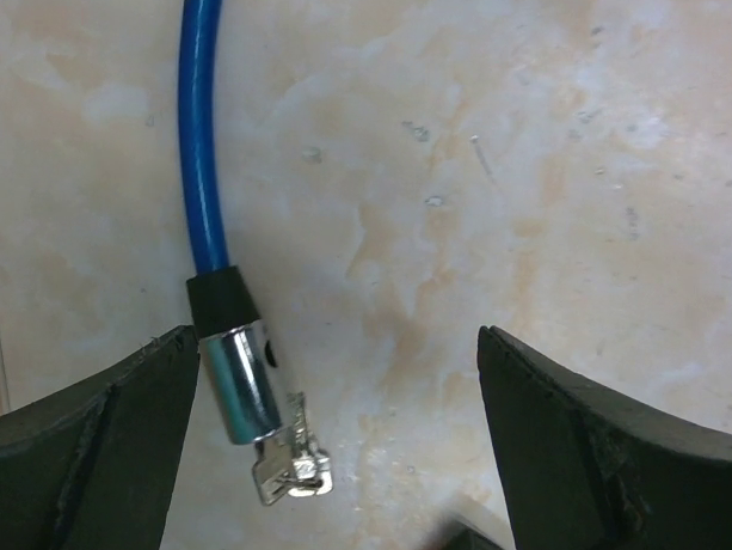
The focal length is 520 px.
Question: How far from the camera would you say pixel <592, 486> is? Tell me briefly.
Answer: Estimated at 84 mm.

Question: distance from pixel <592, 486> to pixel <529, 36>? Tell me briefly.
Answer: ~149 mm

Question: What's the range from the camera to pixel <214, 154>? Answer in a sentence.
Answer: That's 187 mm.

Question: If you measured straight from pixel <321, 138> to pixel <453, 334> with a ruler, what would you get? Tell me briefly.
Answer: Close to 86 mm.

Question: Please report the distance between the lens and pixel <403, 256>. Tell me briefly.
Answer: 189 mm or so.

